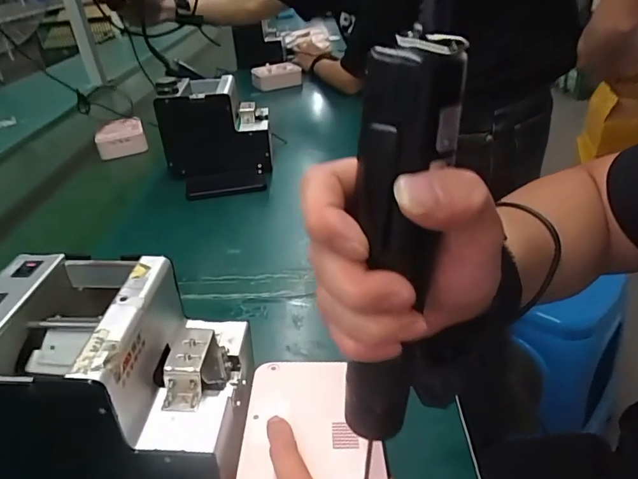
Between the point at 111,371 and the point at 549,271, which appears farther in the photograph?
the point at 549,271

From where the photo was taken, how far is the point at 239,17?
4.380 feet

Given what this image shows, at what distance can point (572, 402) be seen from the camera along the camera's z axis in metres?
0.983

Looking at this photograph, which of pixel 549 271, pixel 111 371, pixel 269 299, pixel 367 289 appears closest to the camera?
pixel 367 289

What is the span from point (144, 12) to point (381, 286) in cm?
116.5

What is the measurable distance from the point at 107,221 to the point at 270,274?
1.304ft

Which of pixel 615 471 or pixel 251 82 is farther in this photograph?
pixel 251 82

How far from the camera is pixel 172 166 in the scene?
0.812 meters

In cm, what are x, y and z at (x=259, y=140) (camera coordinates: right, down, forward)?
(-10.3, -17.1, 80.9)

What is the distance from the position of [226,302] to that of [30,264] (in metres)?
0.223

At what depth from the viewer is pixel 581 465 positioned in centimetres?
43.9

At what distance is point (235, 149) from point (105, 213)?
262 millimetres

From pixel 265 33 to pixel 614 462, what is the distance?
1.515 m

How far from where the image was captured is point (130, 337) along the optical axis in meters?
0.301

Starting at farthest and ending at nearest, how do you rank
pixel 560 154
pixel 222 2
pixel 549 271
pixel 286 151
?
pixel 222 2 → pixel 286 151 → pixel 560 154 → pixel 549 271

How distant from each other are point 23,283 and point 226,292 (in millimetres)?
247

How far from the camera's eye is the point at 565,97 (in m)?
0.662

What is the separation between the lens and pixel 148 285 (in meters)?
0.336

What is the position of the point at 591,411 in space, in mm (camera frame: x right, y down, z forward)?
(589, 371, 1013)

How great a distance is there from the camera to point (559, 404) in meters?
0.982

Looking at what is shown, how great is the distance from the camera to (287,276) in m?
0.579

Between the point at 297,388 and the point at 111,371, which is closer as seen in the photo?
the point at 111,371

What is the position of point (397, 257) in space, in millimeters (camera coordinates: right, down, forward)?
(33, 8, 197)
